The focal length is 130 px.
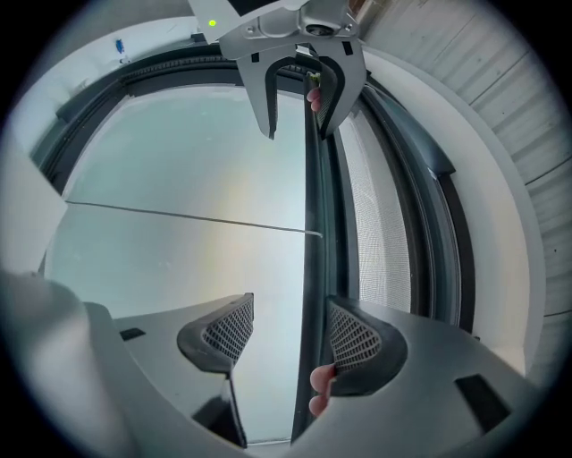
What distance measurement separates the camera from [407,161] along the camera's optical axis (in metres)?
0.148

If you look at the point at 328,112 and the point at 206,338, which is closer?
the point at 206,338

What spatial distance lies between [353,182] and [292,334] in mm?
263

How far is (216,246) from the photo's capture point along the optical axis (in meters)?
0.157

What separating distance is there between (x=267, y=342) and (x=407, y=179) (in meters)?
0.282

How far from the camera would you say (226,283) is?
14.8 cm

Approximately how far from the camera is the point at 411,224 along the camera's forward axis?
139mm

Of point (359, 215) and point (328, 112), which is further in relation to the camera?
point (359, 215)

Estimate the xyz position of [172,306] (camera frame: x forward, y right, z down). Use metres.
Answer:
(0.131, -0.156, 0.103)

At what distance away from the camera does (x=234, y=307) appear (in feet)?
0.262

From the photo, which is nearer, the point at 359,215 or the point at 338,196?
the point at 338,196

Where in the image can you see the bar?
(315,224)

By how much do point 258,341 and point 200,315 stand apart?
0.364 feet

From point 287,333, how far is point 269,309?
0.038 m

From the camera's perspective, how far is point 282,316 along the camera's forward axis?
145 millimetres

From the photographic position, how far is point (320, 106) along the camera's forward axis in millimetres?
127

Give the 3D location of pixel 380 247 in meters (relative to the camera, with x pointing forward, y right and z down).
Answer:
(0.201, 0.154, 0.030)

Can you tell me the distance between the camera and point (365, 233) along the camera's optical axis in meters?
0.208
